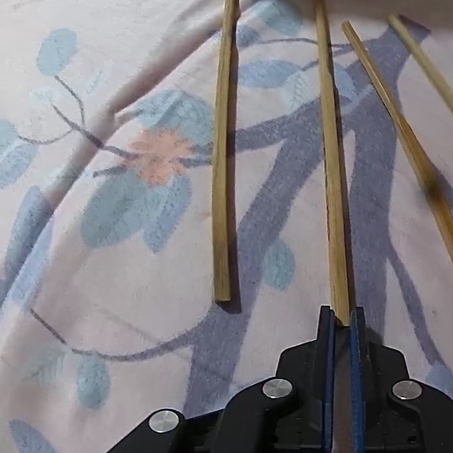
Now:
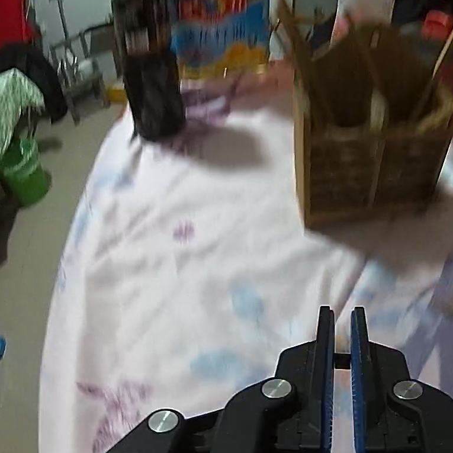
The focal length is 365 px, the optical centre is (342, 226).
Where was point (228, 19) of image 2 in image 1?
out of view
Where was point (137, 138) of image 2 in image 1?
out of view
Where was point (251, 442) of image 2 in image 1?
on the gripper
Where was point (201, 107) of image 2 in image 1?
out of view
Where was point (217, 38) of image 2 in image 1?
out of view
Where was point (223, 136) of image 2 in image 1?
out of view
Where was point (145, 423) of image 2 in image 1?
on the gripper
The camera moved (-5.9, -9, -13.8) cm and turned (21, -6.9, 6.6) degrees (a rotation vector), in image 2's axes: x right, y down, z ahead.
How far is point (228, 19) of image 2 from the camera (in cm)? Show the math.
Same point in image 1: out of view, so can't triangulate
Depth by eye ≈ 43.9 cm
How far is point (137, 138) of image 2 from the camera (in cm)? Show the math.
Same point in image 1: out of view, so can't triangulate
Depth by eye ≈ 45.5 cm
